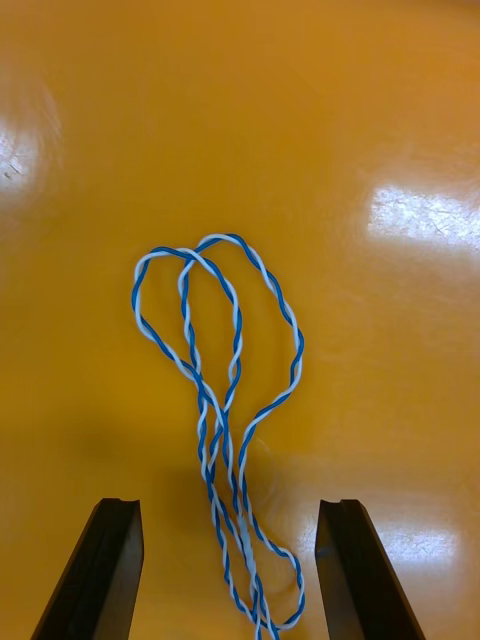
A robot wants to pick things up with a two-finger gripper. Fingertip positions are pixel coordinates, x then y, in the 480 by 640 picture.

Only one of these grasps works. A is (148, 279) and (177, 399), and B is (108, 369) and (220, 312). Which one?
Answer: B

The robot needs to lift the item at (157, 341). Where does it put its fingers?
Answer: [[111, 353], [204, 307]]

